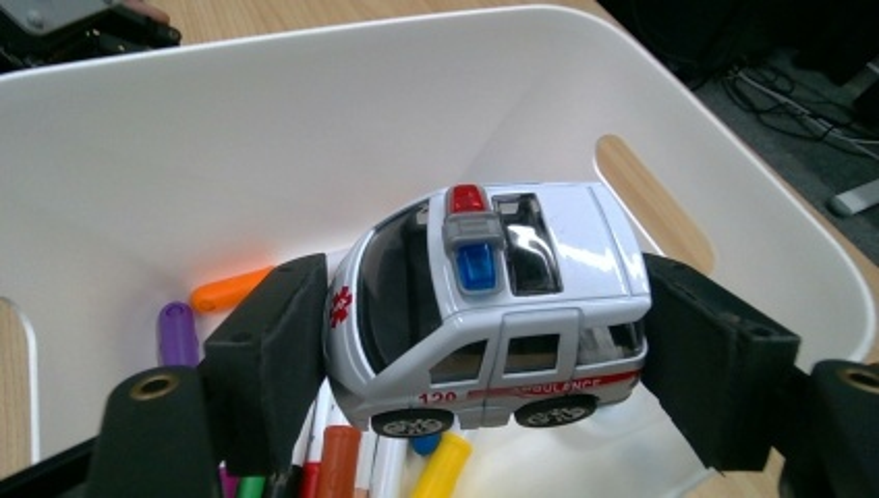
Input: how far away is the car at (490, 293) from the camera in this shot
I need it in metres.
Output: About 0.075m.
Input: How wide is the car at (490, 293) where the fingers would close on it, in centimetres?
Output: Somewhere near 5.9cm.
